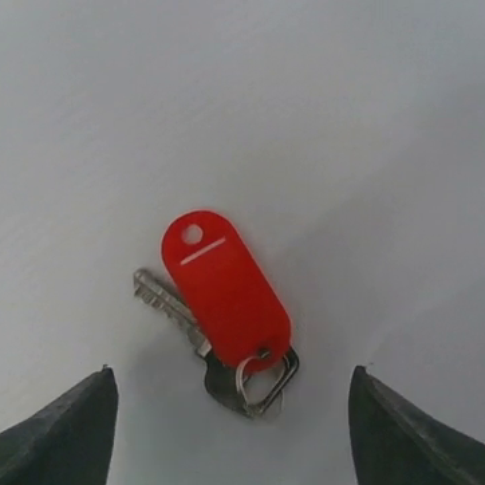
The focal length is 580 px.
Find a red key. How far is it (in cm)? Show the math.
Position in the image: (229, 298)
Edge pixels: (183, 216), (269, 366)
Size in the image = √((269 − 183)² + (366 − 216)²) = 173 px
Real size ≈ 4.8 cm
Depth = focal length × real size ÷ size in the image = 580 × 4.8 ÷ 173 = 16.1 cm
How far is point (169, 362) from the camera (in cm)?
16.0
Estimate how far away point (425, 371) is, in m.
0.156
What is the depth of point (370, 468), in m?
0.121
